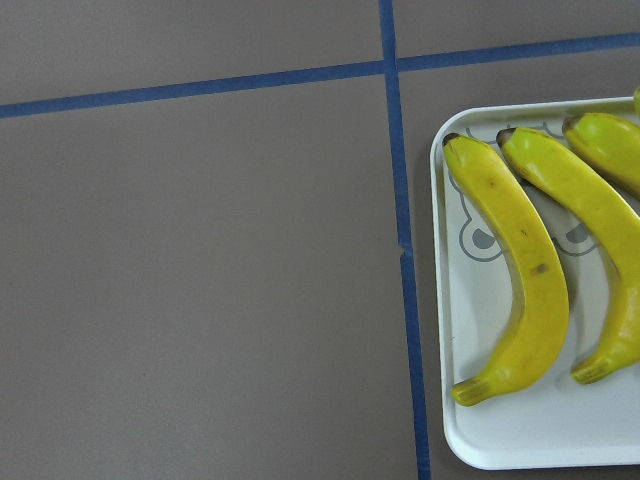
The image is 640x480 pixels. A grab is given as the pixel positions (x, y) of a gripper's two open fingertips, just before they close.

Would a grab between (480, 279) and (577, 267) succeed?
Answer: Yes

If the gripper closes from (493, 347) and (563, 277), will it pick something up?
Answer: No

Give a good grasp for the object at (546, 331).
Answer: [[486, 269], [564, 266]]

